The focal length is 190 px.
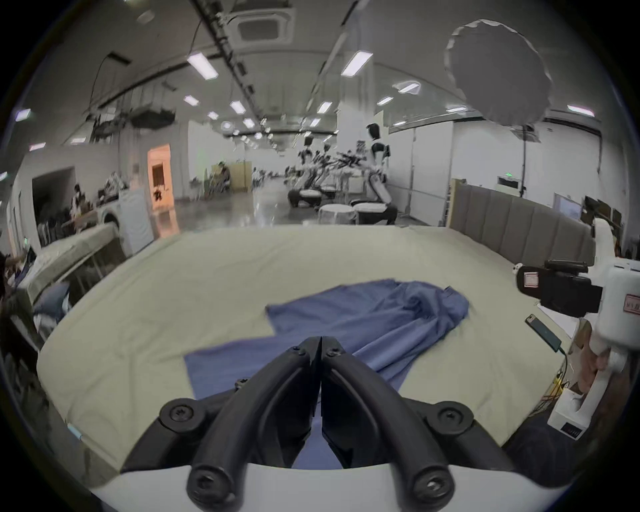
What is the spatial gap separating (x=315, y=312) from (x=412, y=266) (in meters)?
0.418

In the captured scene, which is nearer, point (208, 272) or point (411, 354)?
point (411, 354)

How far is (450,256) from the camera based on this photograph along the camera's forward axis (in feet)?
2.396

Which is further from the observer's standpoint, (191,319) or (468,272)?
(468,272)

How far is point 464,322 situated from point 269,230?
924 millimetres

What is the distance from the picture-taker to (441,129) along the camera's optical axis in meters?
2.090

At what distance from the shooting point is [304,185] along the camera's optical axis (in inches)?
156.85

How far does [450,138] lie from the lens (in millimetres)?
1974

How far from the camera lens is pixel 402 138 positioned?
317.6 cm

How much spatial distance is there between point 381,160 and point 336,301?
2.465 meters

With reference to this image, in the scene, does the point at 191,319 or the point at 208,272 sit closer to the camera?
the point at 191,319

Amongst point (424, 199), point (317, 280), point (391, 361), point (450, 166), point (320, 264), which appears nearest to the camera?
point (391, 361)

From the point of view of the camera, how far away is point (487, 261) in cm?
68.6

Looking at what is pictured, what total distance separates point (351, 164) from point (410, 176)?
139.4 centimetres

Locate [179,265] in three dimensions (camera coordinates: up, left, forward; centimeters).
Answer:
(-3.2, 53.1, 58.7)

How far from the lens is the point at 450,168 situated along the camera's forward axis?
7.022 ft

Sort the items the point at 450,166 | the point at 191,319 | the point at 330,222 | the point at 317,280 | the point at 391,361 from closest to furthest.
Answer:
the point at 391,361, the point at 191,319, the point at 317,280, the point at 330,222, the point at 450,166

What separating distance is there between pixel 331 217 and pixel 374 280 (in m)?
1.166

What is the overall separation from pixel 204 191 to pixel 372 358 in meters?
7.604

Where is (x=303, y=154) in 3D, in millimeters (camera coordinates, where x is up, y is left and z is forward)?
(2083, 349, 3465)

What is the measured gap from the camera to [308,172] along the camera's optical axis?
3722 millimetres

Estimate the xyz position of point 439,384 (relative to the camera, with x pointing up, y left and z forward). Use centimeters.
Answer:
(-21.8, -20.4, 23.4)

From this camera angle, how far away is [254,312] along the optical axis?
15.81 inches
